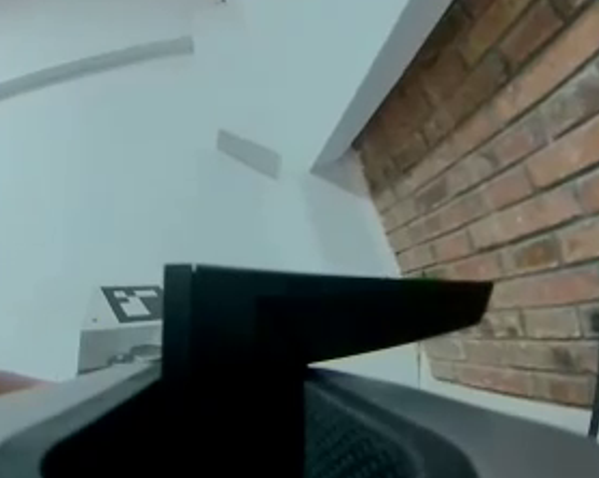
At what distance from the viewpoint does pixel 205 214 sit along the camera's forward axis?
0.971m

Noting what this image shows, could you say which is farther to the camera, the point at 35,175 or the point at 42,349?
the point at 35,175

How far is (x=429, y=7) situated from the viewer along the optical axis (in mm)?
430

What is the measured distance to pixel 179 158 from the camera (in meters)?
1.011

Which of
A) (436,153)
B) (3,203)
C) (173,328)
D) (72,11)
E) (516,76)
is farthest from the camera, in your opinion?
(72,11)

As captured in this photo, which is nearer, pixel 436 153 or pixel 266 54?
pixel 436 153

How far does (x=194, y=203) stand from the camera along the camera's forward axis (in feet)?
3.202

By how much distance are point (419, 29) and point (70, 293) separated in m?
1.077

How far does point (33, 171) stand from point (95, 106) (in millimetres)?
339

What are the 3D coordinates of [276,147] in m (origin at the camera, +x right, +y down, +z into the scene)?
(-0.062, -0.274, 0.950)

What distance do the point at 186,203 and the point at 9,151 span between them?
73.1 centimetres

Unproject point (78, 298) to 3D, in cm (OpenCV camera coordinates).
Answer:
(-64.0, 19.1, 81.5)

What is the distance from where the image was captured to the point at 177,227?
94.1 centimetres

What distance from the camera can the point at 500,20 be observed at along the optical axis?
0.419 meters

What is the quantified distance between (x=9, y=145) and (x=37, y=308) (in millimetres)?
644

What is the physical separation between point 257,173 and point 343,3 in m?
0.609

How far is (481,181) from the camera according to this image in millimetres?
578

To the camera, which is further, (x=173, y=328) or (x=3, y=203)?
(x=3, y=203)

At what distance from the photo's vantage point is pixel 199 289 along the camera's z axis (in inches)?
3.57

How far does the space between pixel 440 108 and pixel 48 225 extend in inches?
44.58

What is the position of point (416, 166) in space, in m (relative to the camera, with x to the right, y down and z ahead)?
(0.272, -0.160, 0.736)

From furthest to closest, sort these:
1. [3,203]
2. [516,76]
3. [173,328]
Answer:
[3,203]
[516,76]
[173,328]

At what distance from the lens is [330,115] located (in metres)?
0.722
